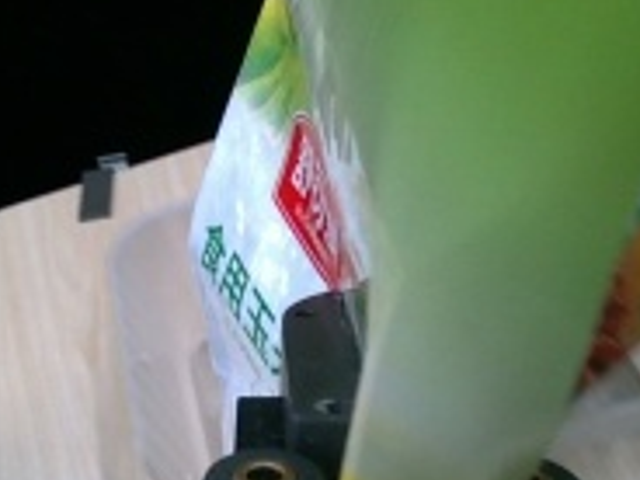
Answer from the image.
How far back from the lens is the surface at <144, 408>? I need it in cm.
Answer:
Approximately 29.5 cm.
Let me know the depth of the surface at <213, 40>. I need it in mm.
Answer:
About 998 mm.
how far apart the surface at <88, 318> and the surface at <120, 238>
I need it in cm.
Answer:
approx 11.2 cm
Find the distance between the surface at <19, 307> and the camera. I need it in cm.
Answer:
Estimated at 43.8 cm.
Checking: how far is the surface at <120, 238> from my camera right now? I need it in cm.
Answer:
I'd say 33.5 cm.
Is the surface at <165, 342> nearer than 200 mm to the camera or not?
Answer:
No.
